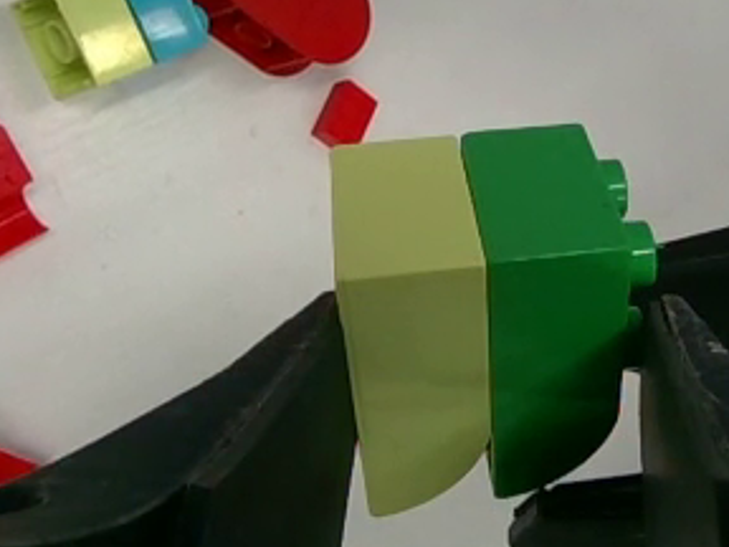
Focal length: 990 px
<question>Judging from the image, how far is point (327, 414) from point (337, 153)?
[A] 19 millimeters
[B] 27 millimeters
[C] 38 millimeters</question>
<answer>C</answer>
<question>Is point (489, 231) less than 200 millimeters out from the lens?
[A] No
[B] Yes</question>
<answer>B</answer>
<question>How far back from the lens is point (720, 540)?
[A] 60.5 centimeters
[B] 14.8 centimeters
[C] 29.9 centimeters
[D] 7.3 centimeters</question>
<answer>D</answer>
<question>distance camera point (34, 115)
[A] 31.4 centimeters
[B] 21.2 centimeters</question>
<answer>A</answer>
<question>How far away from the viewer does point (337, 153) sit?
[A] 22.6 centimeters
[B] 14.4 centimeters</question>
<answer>B</answer>
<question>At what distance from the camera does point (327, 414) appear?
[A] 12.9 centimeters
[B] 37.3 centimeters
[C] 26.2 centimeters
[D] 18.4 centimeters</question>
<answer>A</answer>
